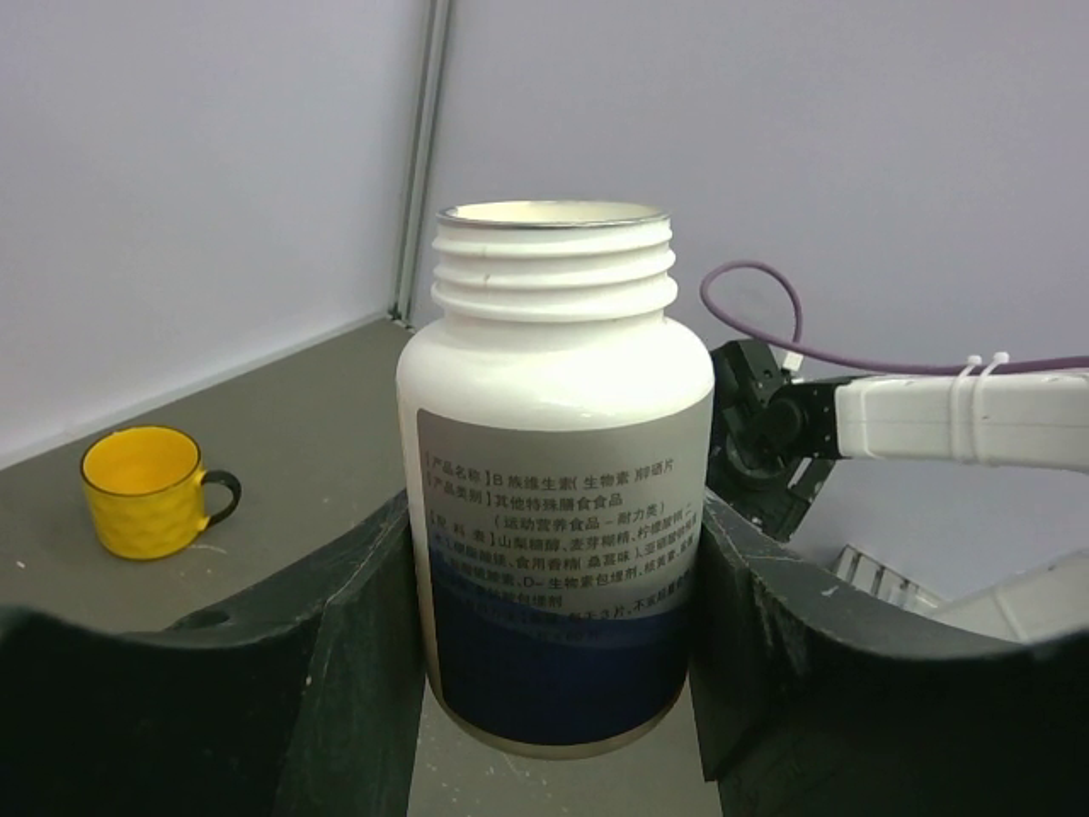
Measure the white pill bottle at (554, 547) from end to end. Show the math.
Physical size ≈ 9.1 cm
Edge pixels: (554, 201), (554, 758)
Size in the image = 758 - 201 = 557 px
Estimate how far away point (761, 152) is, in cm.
69.0
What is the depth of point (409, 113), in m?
0.88
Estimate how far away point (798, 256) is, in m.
0.71
